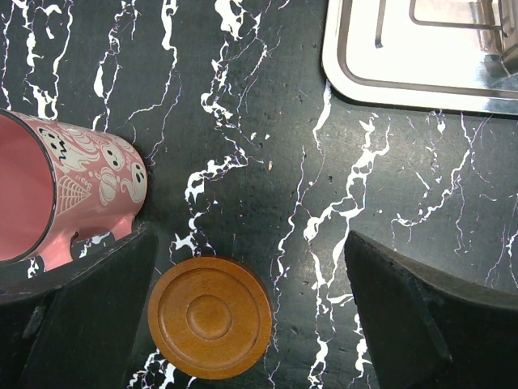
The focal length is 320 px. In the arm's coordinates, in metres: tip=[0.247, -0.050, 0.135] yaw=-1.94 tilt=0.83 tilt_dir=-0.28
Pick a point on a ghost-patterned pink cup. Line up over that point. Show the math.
Ghost-patterned pink cup: pixel (74, 181)
Going straight down, the gripper lands at: (265, 212)
Gap right in the picture: about -0.101 m
Gap up in the picture: about 0.026 m
Picture right, in the arm's axes = (cos(yaw), sin(yaw)) = (cos(-1.94), sin(-1.94)) = (-0.361, -0.933)
Picture up, in the arm's axes = (-sin(yaw), cos(yaw)) = (0.933, -0.361)
Move = gap right * picture right + gap up * picture up = -0.101 * (-0.361, -0.933) + 0.026 * (0.933, -0.361) = (0.061, 0.085) m
New position = tip + move = (0.247, -0.050) + (0.061, 0.085) = (0.308, 0.035) m
Distance to move = sqrt(0.061^2 + 0.085^2) = 0.105 m
Lined up to begin with (within 0.02 m)? 0.105 >= 0.02, so no
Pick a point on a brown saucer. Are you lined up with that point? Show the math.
Brown saucer: pixel (209, 314)
Going straight down, the gripper lands at: (265, 212)
Gap right in the picture: about -0.048 m
Gap up in the picture: about -0.088 m
Picture right, in the arm's axes = (cos(yaw), sin(yaw)) = (cos(-1.94), sin(-1.94)) = (-0.361, -0.933)
Picture up, in the arm's axes = (-sin(yaw), cos(yaw)) = (0.933, -0.361)
Move = gap right * picture right + gap up * picture up = -0.048 * (-0.361, -0.933) + (-0.088) * (0.933, -0.361) = (-0.065, 0.077) m
New position = tip + move = (0.247, -0.050) + (-0.065, 0.077) = (0.182, 0.027) m
Distance to move = sqrt((-0.065)^2 + 0.077^2) = 0.101 m
Lined up (within 0.02 m)? 0.101 >= 0.02, so no
